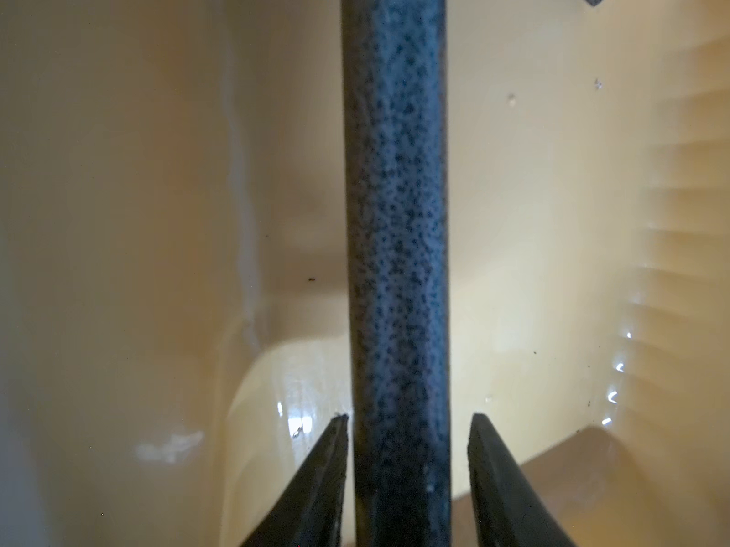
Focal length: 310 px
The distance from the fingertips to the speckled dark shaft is 3 cm.
